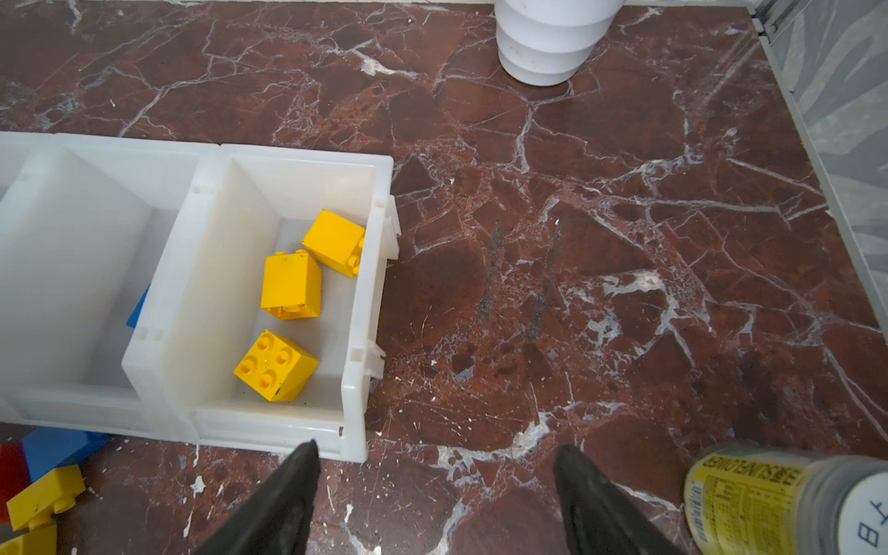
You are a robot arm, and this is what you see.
Question: What forward distance along the approach axis separates the fingertips from the yellow brick located at 275,368 (centimetres)?
Answer: 9.7

Question: To get my fingers lined up with the blue plastic brick located at 75,447, which way and how far do I move sideways (centimetres)?
Answer: 24.4 to the left

Question: how far forward along the approach axis is the blue plastic brick located at 75,447 relative to the finger tips
Give it in centimetres.
Answer: 8.4

Question: Side offset from my fingertips to the yellow brick located at 275,368 (centimetres)?
Answer: 9.9 to the left

